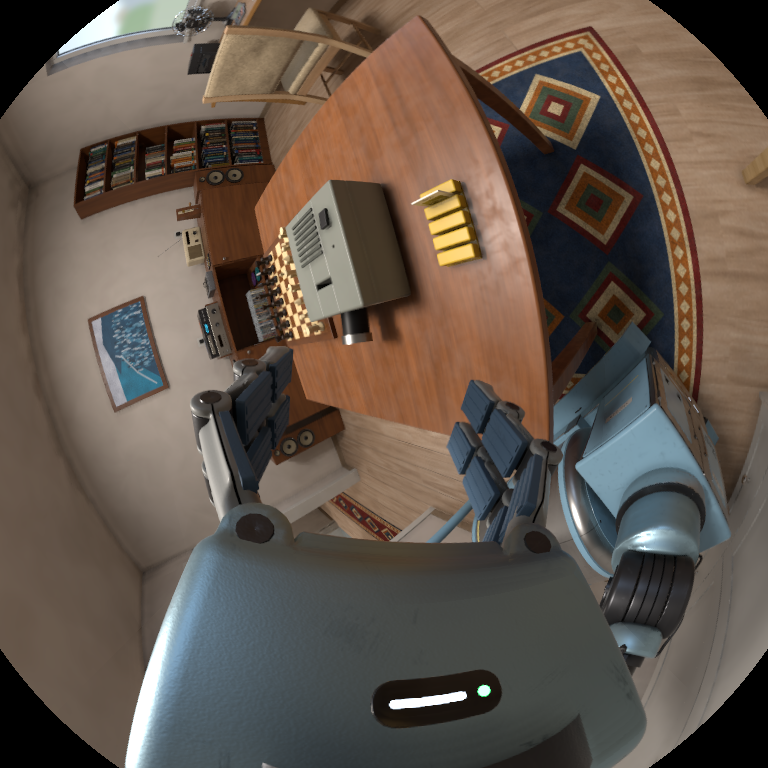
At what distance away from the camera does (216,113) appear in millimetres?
1453

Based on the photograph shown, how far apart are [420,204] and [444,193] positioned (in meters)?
0.04

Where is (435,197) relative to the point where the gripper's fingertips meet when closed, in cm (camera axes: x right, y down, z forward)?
(7.3, -26.5, 16.8)

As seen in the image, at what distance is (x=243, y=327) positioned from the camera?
7.603ft

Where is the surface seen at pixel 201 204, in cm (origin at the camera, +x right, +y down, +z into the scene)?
(-143.4, -141.0, 156.2)

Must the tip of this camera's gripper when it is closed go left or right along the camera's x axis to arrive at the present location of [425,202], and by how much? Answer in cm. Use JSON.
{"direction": "right", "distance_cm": 6.1}

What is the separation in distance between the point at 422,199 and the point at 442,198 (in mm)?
31

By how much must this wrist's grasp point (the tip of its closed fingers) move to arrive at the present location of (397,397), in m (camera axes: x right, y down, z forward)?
(0.033, 0.015, 0.470)

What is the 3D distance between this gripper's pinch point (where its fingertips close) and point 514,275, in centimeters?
29.2

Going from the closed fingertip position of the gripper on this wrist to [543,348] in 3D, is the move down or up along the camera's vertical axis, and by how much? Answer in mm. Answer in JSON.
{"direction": "up", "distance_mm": 62}

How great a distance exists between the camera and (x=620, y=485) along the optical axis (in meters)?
0.40

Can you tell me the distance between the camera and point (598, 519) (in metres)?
0.43

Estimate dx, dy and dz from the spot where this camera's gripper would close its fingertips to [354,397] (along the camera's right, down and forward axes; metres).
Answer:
(-0.077, 0.022, 0.619)

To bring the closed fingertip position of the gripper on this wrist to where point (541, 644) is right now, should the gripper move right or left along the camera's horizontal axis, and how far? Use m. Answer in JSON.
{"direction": "right", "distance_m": 0.030}

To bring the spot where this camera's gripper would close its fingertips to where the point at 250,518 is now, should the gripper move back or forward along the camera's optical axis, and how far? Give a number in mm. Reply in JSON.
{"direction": "back", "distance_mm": 102}

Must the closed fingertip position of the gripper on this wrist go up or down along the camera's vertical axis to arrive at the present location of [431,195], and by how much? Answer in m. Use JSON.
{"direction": "up", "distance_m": 0.261}

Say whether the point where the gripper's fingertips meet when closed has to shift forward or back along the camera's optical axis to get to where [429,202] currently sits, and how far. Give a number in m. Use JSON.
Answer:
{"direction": "forward", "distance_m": 0.186}

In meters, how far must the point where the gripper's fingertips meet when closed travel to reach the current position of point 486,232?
0.32

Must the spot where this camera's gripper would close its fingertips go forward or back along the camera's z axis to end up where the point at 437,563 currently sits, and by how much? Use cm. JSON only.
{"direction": "back", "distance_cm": 10.3}

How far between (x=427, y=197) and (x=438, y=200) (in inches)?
1.11
